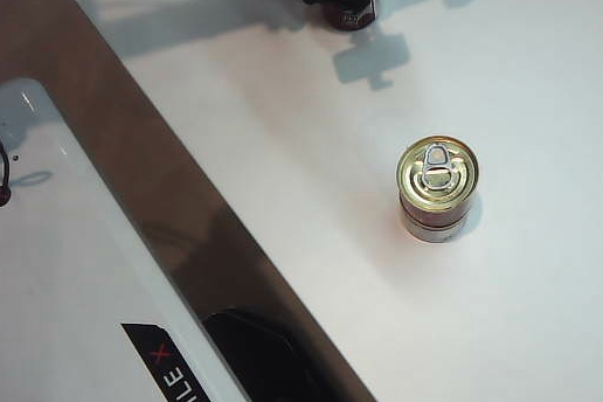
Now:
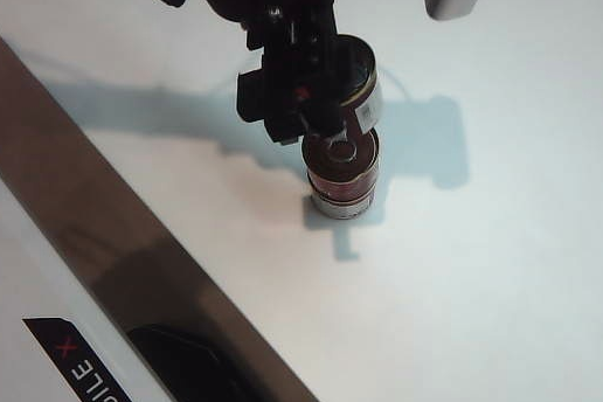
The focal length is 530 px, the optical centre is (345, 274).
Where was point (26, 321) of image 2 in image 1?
[123, 326]
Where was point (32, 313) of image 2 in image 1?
[129, 318]
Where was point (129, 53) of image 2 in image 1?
[227, 63]
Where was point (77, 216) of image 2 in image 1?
[167, 201]
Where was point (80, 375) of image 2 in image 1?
[171, 382]
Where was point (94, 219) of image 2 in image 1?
[182, 204]
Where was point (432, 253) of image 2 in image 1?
[526, 282]
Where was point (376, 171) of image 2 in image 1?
[473, 198]
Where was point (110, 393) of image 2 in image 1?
[198, 401]
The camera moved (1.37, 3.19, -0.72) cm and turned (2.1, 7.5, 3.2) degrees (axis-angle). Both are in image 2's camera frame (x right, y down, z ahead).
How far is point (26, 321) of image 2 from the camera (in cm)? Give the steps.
Same point in image 1: (123, 326)
Lens distortion: small
Without the rotation = (123, 326) rotated by (-2.1, -7.5, -3.2) degrees = (39, 365)
Parallax in y = 365 - 321 = 44 px
Pixels from centre = 365 - 274 = 91 px
Depth = (focal length × move down - pixels from centre × move ahead) / parallax = (530 × 3.19 - 91 × (-0.72)) / 44 = (1690.7 - (-65.52)) / 44 = 1756.22 / 44 = 39.9 cm
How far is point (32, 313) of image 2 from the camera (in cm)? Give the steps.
Same point in image 1: (129, 318)
Lens distortion: small
Without the rotation = (129, 318) rotated by (-2.1, -7.5, -3.2) degrees = (46, 356)
Parallax in y = 356 - 313 = 43 px
Pixels from centre = 356 - 274 = 82 px
Depth = (focal length × move down - pixels from centre × move ahead) / parallax = (530 × 3.19 - 82 × (-0.72)) / 43 = (1690.7 - (-59.04)) / 43 = 1749.74 / 43 = 40.7 cm
